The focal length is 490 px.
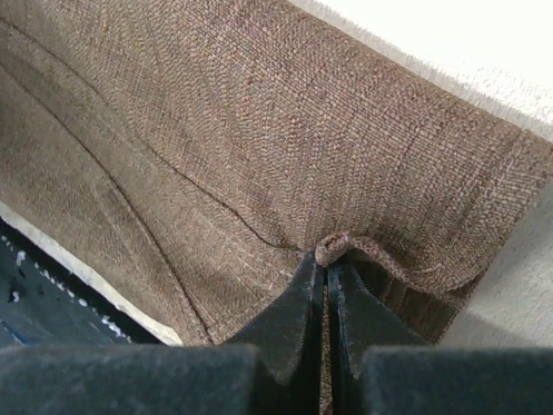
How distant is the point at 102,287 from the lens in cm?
24.4

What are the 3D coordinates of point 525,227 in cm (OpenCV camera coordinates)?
(6.3, 0.5, 11.5)

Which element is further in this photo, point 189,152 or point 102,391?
point 189,152

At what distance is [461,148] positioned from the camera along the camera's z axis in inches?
4.43

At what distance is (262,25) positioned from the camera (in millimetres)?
135

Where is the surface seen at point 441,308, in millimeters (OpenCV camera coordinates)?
(47, 29, 132)

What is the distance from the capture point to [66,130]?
0.212 metres

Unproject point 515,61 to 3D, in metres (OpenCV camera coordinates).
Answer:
(0.055, -0.034, 0.106)

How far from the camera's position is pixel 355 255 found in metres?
0.136

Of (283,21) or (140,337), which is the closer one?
(283,21)

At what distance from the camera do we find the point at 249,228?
0.548 feet

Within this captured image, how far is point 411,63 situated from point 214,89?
6.1 cm

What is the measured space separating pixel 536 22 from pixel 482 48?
13 mm

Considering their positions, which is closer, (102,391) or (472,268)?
(102,391)

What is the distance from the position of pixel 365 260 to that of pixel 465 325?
0.114 ft

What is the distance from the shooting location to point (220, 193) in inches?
6.67

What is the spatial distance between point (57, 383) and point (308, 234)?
11.9cm

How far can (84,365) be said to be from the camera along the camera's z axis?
3.5cm

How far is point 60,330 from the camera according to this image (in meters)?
0.277

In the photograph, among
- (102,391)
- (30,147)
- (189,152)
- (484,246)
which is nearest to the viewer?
(102,391)

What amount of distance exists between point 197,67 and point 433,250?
3.53 inches

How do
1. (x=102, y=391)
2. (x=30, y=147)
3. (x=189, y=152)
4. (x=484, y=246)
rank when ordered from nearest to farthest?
(x=102, y=391)
(x=484, y=246)
(x=189, y=152)
(x=30, y=147)

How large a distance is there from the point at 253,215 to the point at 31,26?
116 millimetres
